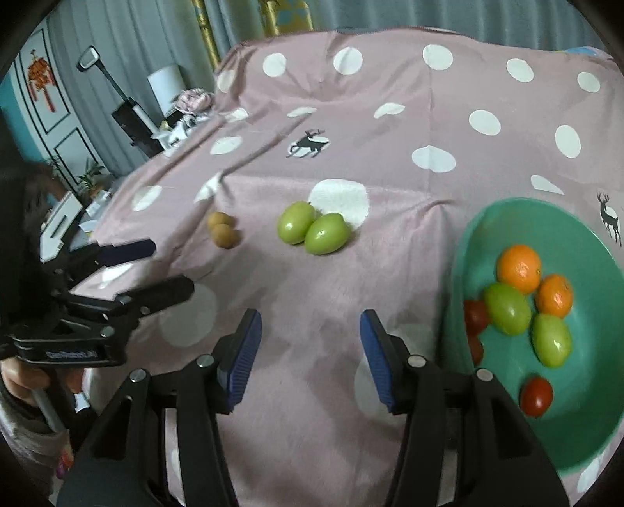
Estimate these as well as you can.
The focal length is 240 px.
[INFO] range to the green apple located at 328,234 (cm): 21
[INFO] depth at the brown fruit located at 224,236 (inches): 10
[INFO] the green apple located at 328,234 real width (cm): 4
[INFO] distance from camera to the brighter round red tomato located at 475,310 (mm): 143
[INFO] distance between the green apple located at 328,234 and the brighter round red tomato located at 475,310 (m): 0.14
